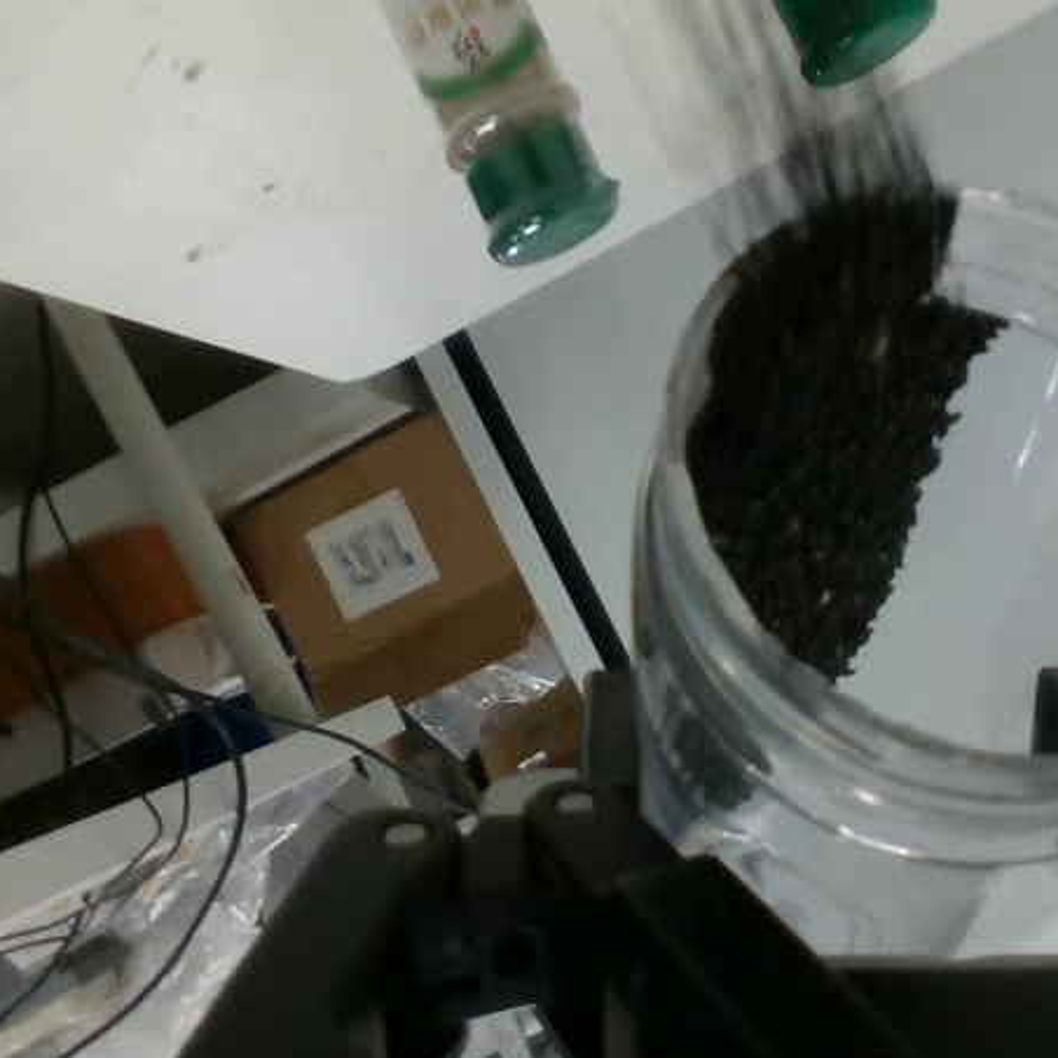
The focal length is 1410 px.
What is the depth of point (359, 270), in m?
0.634
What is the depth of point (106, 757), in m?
1.216
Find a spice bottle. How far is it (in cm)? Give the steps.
Location: (497, 92)
Opposite edges: (448, 137), (568, 84)
Apparent size = √((568 − 448)² + (137 − 84)²) = 131 px
Physical size ≈ 3.3 cm
Distance = focal length × physical size ÷ apparent size = 1410 × 3.3 ÷ 131 = 35.5 cm
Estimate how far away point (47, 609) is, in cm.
120.6
